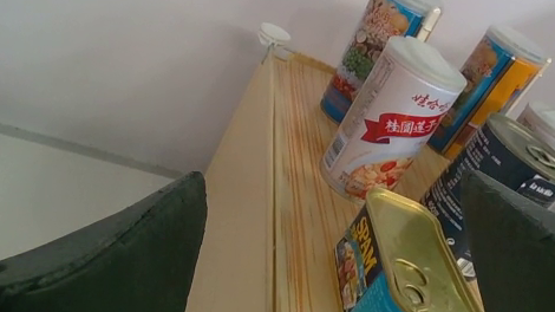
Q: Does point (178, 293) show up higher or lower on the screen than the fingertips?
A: Lower.
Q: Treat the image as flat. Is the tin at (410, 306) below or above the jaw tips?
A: Below.
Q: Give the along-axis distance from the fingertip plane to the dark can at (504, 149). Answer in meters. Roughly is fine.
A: 0.10m.
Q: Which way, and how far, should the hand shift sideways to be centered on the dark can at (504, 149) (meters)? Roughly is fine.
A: 0.11m to the right.
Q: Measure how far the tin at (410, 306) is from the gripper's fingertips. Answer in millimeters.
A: 98mm.
